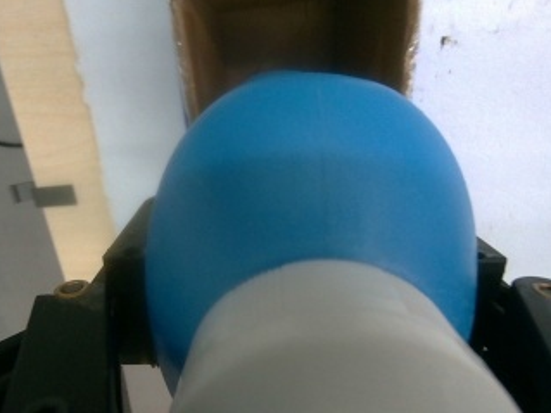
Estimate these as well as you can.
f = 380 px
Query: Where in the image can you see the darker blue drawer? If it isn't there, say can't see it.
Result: can't see it
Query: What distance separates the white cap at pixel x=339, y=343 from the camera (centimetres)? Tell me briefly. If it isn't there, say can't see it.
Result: The camera is 5.5 centimeters from the white cap at pixel x=339, y=343.
